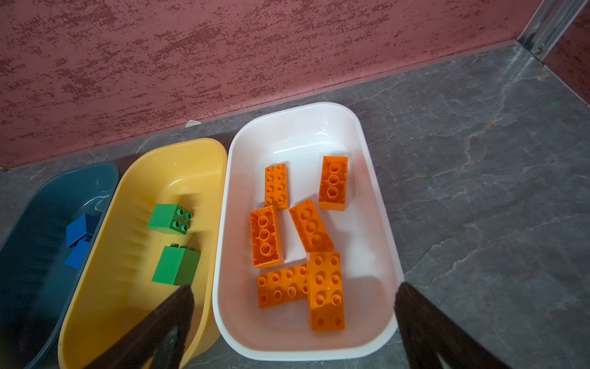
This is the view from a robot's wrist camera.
Keeping the gripper fixed, to line up with it the green brick located at (171,218) would have to be pushed in this view to the right.
Side of the gripper the mustard yellow plastic tub located at (179,174) is on (as seen in the image): left
Left/right direction to push the mustard yellow plastic tub located at (179,174) to the orange brick located at (316,241): right.
